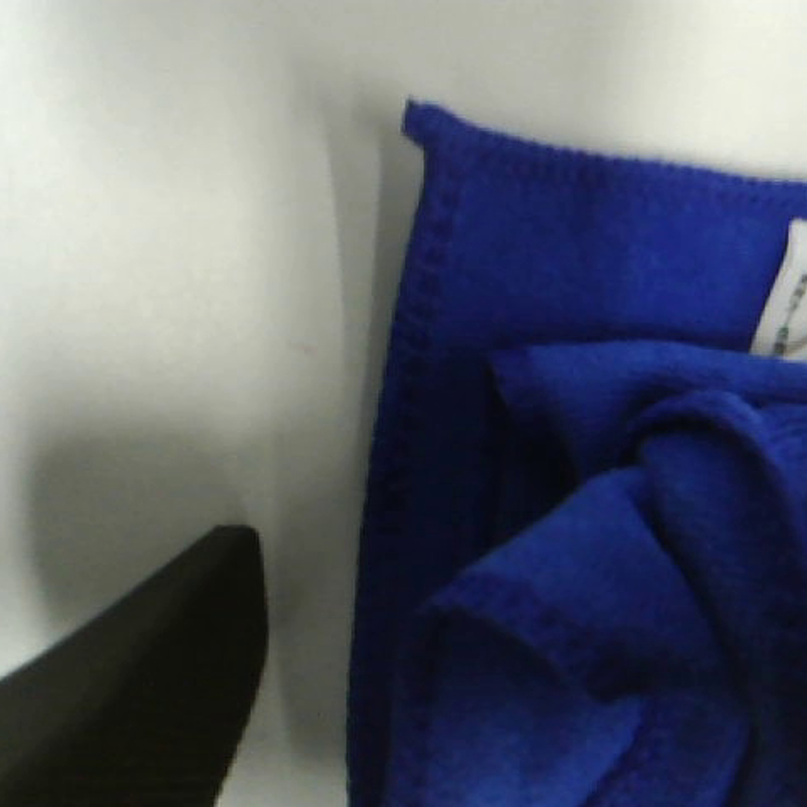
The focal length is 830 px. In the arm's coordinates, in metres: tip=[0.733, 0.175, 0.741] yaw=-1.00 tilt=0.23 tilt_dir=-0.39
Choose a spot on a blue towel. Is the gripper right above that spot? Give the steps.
Blue towel: at (609, 491)
Where the gripper would land: (502, 585)
Gap right in the image ~ 0.010 m
Gap up in the image ~ 0.021 m
Image right, in the arm's axes = (cos(yaw), sin(yaw)) = (cos(-1.00), sin(-1.00)) = (0.540, -0.841)
Image up, in the arm's axes = (-sin(yaw), cos(yaw)) = (0.841, 0.540)
Move = gap right * image right + gap up * image up = 0.010 * (0.540, -0.841) + 0.021 * (0.841, 0.540) = (0.023, 0.003) m
New position = tip + move = (0.733, 0.175) + (0.023, 0.003) = (0.756, 0.178) m
Length of the move = sqrt(0.023**2 + 0.003**2) = 0.023 m
Lined up (within 0.02 m)? 0.023 >= 0.02, so no
